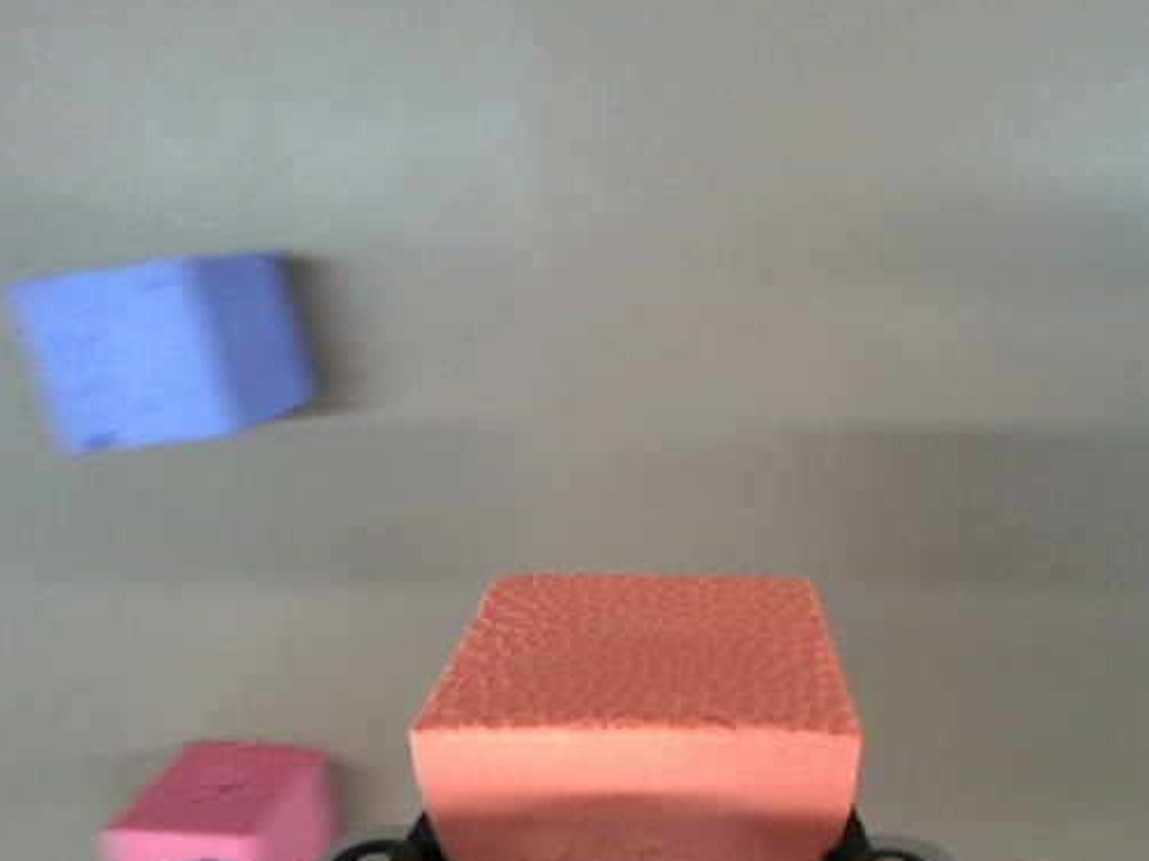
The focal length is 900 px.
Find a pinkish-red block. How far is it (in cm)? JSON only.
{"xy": [215, 818], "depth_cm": 36.1}
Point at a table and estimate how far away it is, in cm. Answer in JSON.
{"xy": [1000, 261], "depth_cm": 33.7}
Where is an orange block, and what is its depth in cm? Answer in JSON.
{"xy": [635, 804], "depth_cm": 11.7}
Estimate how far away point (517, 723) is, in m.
0.12
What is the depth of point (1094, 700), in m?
0.39
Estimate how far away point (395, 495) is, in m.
0.37
